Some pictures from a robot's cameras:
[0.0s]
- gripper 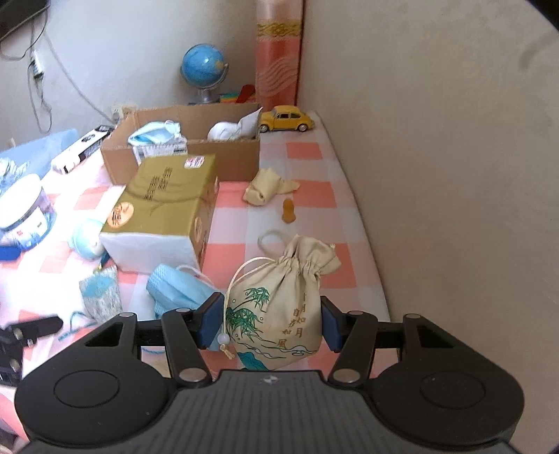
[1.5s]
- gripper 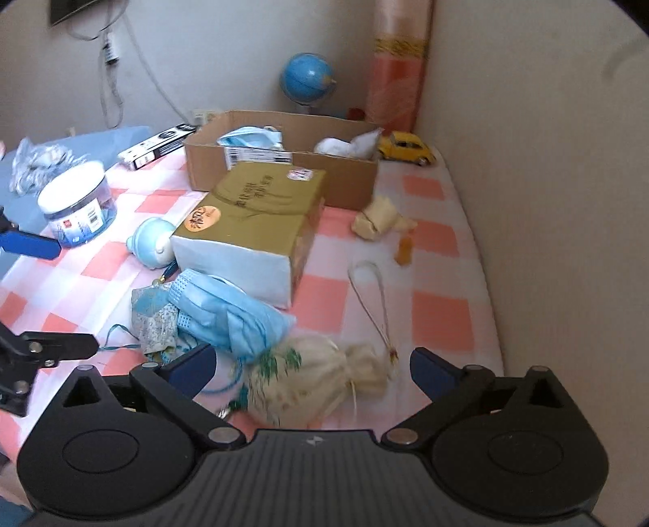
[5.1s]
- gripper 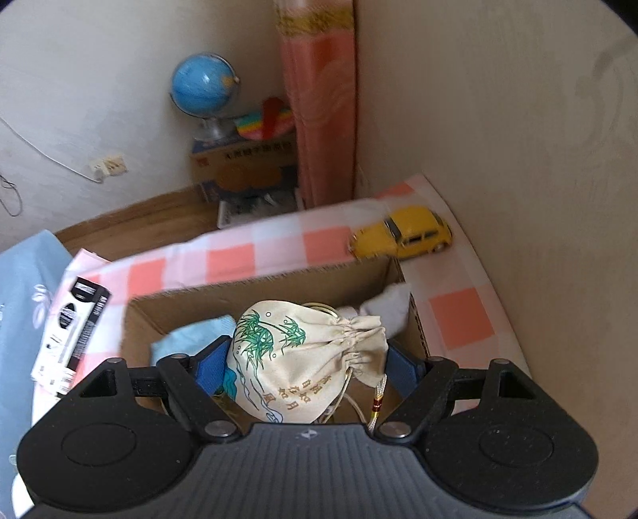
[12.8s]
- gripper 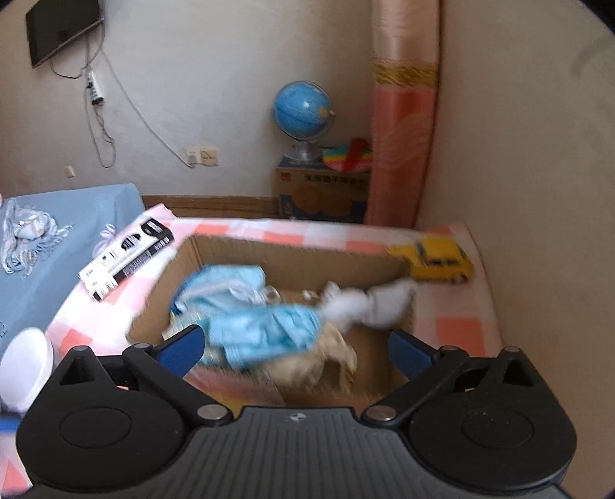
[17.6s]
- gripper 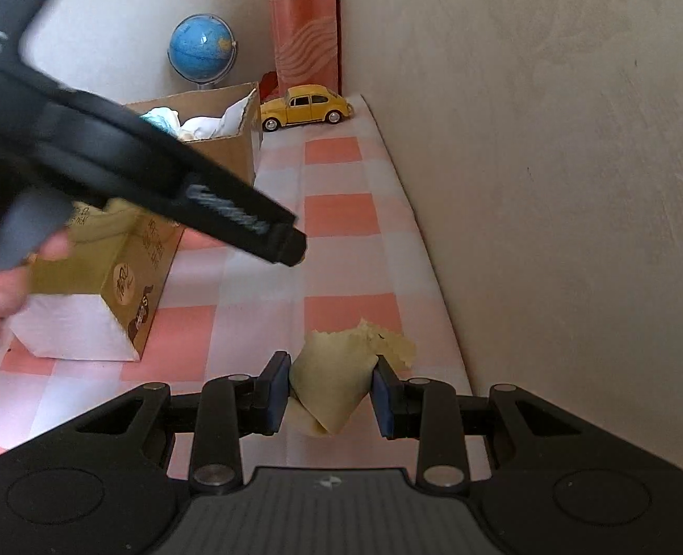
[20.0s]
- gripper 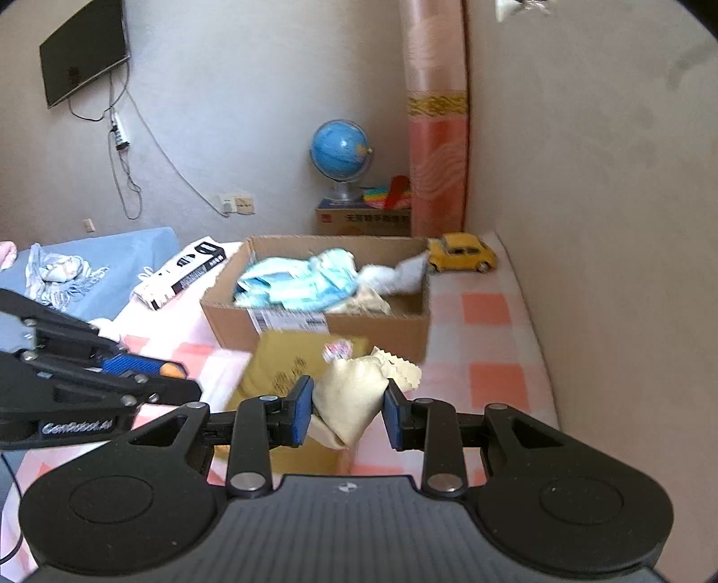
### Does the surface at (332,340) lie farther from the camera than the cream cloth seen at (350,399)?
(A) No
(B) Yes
B

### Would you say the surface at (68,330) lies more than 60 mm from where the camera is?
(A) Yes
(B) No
A

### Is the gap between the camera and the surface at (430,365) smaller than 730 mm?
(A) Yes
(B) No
A

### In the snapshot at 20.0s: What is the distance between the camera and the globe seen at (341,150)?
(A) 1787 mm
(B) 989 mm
B

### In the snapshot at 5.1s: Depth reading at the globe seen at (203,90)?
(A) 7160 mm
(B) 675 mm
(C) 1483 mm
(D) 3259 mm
B

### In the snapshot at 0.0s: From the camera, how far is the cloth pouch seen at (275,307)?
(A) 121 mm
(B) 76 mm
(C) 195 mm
A

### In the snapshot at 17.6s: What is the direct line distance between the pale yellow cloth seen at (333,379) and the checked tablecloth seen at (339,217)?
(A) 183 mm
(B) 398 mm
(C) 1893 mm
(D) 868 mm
A

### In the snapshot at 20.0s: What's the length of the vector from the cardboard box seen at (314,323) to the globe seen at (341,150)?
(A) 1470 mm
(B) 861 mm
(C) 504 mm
B

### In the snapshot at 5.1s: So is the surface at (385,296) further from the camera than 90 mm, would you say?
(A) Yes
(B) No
A

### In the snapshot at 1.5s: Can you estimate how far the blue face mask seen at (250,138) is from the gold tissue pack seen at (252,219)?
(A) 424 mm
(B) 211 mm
B

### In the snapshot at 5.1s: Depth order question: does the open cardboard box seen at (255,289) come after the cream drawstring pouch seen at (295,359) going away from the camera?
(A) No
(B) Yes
B

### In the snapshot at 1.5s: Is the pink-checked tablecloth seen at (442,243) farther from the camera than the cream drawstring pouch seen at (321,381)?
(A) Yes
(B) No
A

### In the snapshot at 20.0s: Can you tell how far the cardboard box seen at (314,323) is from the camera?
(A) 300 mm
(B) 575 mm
A

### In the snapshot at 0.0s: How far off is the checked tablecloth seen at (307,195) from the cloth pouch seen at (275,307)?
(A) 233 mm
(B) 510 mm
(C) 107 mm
A

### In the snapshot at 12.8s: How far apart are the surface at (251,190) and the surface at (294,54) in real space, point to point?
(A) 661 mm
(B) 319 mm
A

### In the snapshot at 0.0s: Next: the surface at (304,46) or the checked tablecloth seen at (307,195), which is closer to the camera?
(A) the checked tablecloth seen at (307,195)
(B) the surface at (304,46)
A

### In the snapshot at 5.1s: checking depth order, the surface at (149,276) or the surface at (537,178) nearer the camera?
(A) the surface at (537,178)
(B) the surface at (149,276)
A

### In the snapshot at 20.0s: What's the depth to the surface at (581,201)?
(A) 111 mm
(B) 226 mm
B

